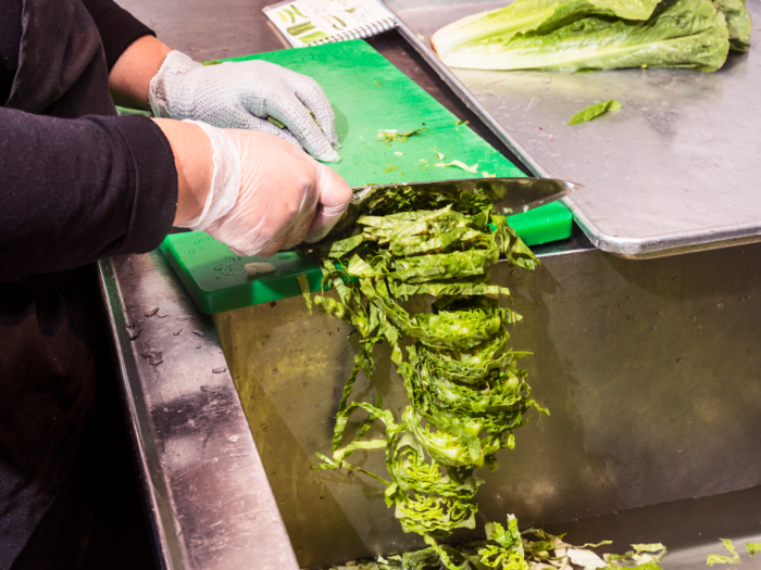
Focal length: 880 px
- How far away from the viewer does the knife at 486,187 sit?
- 76.2 centimeters
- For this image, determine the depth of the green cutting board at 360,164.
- 88.8 centimeters
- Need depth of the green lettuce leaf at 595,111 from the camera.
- 96.4 centimeters
